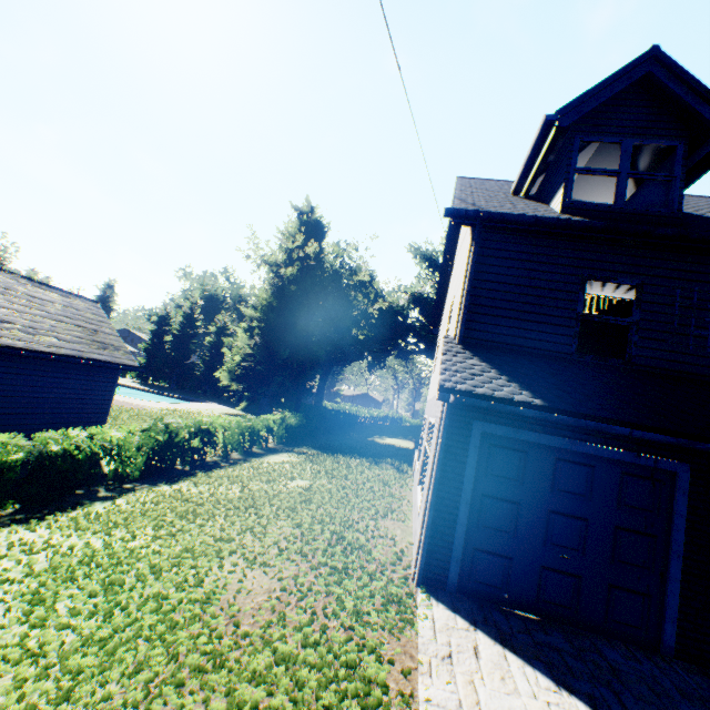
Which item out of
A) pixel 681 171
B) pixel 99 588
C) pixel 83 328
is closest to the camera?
pixel 99 588

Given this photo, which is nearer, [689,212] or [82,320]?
[689,212]

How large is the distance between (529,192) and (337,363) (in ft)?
190

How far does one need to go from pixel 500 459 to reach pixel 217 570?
17.4 ft

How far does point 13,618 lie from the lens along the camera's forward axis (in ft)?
14.5

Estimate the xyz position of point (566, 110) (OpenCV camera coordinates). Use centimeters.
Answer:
(401, -464, 674)

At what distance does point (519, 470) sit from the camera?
6.35 meters

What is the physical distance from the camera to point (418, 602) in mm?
5645

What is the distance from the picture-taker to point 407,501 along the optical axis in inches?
450

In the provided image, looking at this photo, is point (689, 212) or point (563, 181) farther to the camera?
point (689, 212)

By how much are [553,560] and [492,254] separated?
5594mm

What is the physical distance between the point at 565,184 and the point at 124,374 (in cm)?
6312

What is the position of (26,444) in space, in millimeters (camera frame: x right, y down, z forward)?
(-7579, 2058, 8180)

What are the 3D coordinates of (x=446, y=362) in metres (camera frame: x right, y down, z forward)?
(1.58, 0.12, 6.11)

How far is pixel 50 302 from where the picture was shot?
495 inches

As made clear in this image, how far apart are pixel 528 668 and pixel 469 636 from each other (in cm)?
76

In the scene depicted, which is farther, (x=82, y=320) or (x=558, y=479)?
(x=82, y=320)

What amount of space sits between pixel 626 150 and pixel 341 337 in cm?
5375

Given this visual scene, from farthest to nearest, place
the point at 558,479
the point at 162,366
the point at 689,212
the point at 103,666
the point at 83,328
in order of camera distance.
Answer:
1. the point at 162,366
2. the point at 83,328
3. the point at 689,212
4. the point at 558,479
5. the point at 103,666

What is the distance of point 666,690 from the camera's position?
473 cm

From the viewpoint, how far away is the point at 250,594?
549 cm

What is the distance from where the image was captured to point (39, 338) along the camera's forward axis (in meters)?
10.9

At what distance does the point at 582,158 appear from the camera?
8742mm
